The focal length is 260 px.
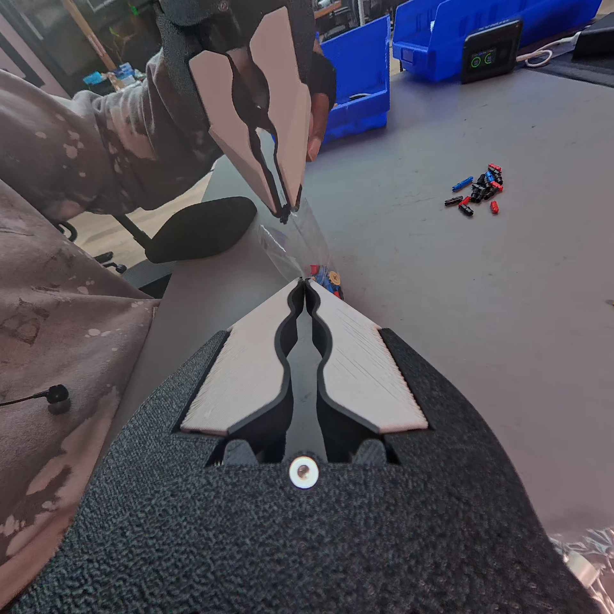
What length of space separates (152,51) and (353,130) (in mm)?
4828

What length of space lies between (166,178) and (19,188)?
0.144 meters

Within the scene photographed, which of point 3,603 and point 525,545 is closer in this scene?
point 525,545

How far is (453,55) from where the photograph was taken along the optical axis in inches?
17.93

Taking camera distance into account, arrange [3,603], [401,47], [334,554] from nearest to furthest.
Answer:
[334,554] < [3,603] < [401,47]

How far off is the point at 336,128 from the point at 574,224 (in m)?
0.376

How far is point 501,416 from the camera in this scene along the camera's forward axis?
0.142m

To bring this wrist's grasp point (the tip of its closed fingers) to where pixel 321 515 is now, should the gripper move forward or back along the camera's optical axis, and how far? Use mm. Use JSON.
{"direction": "back", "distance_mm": 107}

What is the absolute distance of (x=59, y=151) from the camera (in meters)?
0.287

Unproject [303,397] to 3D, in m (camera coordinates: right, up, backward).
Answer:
(-0.002, -0.065, -0.186)

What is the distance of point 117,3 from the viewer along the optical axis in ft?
12.519

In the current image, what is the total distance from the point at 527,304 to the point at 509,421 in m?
0.084

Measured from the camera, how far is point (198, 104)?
154mm

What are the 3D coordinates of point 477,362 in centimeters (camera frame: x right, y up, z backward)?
(10.8, -3.5, -16.4)

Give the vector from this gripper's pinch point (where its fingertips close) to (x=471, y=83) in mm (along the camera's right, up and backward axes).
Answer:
(279, 365, -284)

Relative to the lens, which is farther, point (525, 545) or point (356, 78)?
point (356, 78)

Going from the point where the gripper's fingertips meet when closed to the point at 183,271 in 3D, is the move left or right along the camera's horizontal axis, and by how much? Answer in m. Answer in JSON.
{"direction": "left", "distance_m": 0.169}

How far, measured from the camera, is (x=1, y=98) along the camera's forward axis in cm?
25.6

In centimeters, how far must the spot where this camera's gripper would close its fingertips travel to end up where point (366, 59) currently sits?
67.6

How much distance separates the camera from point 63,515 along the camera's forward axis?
18.7cm

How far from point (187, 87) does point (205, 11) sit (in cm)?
3.7

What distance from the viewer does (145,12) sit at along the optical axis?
3.858 m

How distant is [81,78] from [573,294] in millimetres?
6342

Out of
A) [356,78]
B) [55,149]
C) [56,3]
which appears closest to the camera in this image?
[55,149]

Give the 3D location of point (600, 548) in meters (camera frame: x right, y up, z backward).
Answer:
(0.117, -0.096, -0.103)

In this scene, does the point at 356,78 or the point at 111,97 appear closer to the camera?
the point at 111,97

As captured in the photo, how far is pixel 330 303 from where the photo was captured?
0.111 meters
